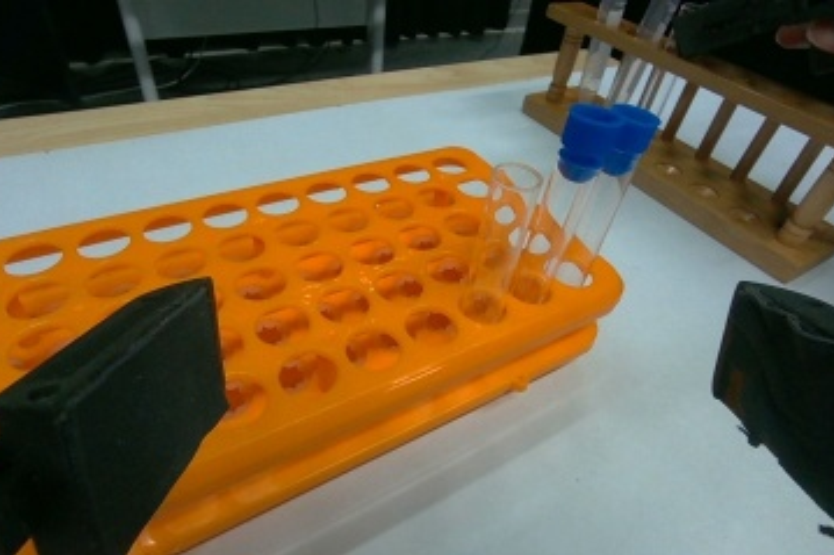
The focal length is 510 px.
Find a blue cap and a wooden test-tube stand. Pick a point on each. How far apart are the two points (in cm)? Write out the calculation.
Blue cap: pixel (593, 126), depth ≈ 14.4 cm
Wooden test-tube stand: pixel (774, 231), depth ≈ 30.9 cm
Difference across the image ≈ 16.9 cm
Depth difference = 30.9 - 14.4 = 16.5 cm
Distance = √(difference across the image² + depth difference²) = √(16.9² + 16.5²) = 23.6 cm
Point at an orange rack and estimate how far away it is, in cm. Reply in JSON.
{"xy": [328, 249], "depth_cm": 19.9}
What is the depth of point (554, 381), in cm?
22.4
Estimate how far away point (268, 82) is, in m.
1.848
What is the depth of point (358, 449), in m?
0.168
